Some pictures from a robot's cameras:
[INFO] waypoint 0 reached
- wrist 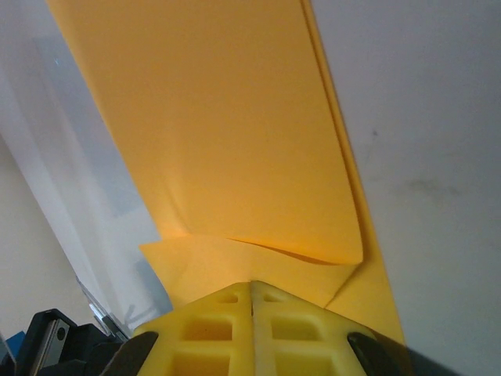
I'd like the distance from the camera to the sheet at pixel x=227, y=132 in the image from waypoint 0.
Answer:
Looks like 7.5 centimetres.
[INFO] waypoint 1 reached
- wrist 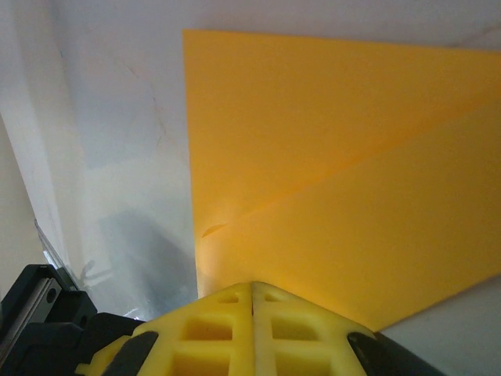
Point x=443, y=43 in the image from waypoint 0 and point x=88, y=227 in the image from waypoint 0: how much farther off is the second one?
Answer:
Something like 23.8 centimetres.
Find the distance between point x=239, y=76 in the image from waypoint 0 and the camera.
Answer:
That's 6.4 centimetres.
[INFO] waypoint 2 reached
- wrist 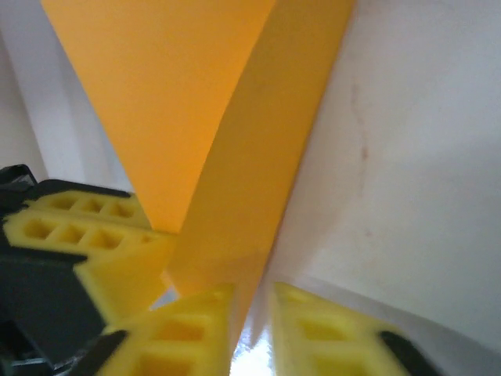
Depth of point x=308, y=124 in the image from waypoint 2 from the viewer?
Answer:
Depth: 9.0 centimetres.
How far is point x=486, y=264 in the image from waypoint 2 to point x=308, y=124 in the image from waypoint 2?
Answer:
Looks like 5.5 centimetres.
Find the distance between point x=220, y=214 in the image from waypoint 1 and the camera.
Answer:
Maybe 9.6 centimetres.
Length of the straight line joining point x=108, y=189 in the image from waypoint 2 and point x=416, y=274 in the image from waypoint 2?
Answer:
Close to 12.4 centimetres.
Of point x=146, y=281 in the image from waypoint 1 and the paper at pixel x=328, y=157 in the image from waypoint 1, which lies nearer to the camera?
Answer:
The paper at pixel x=328, y=157 in the image from waypoint 1, it seems.
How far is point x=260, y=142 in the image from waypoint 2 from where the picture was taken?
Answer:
Estimated at 8.8 centimetres.
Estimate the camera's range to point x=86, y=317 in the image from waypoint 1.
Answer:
About 15.0 centimetres from the camera.
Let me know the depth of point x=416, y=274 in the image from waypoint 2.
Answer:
Looks like 8.1 centimetres.
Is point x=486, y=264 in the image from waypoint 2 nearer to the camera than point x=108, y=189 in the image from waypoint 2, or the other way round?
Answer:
That would be point x=486, y=264 in the image from waypoint 2.
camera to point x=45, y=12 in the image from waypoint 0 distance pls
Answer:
Around 13.0 centimetres.
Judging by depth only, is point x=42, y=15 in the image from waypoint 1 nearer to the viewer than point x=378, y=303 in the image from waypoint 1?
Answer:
nope
